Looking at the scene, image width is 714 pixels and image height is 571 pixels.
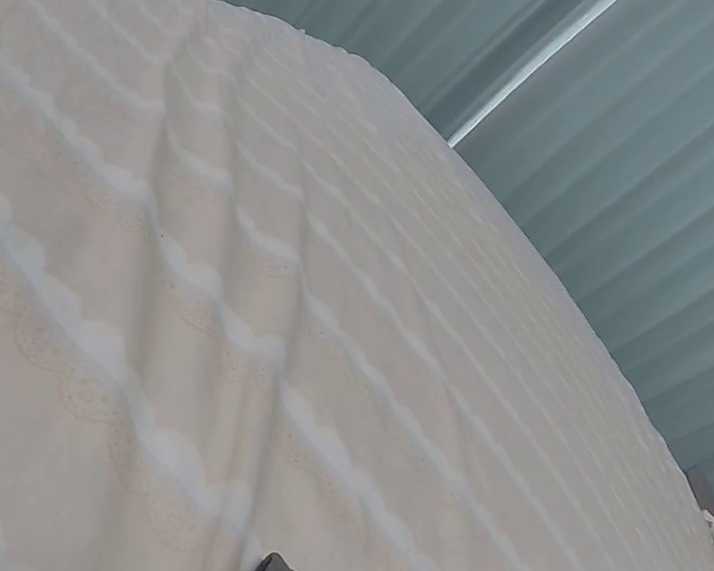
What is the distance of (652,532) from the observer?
0.609 m

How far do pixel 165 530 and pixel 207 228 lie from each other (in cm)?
17.2

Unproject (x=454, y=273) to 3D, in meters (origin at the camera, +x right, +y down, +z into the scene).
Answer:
(0.109, -0.015, 0.538)

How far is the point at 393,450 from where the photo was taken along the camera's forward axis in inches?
9.97

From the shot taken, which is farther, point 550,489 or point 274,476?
point 550,489

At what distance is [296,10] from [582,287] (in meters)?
1.308

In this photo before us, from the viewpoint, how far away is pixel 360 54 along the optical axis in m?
1.560

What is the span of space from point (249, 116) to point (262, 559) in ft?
1.252

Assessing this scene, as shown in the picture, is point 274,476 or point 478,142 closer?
point 274,476

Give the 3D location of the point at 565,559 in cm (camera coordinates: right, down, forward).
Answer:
(18.5, 21.2, 33.3)

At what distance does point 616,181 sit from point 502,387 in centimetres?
122.9

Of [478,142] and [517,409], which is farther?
[478,142]

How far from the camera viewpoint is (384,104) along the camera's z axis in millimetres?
947

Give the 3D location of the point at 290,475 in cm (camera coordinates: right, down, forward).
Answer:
(-2.8, 8.1, 18.9)

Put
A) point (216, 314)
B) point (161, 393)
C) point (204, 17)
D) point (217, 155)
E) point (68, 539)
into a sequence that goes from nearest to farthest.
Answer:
point (68, 539), point (161, 393), point (216, 314), point (217, 155), point (204, 17)

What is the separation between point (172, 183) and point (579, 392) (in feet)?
2.070

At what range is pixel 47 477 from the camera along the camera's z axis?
11.5 cm

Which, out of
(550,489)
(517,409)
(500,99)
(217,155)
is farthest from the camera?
(500,99)

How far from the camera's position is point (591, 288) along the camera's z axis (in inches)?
58.71

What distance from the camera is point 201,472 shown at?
0.516 ft

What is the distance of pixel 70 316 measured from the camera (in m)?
0.162

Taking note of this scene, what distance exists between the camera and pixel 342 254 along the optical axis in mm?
363

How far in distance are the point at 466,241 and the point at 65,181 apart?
55.1 centimetres
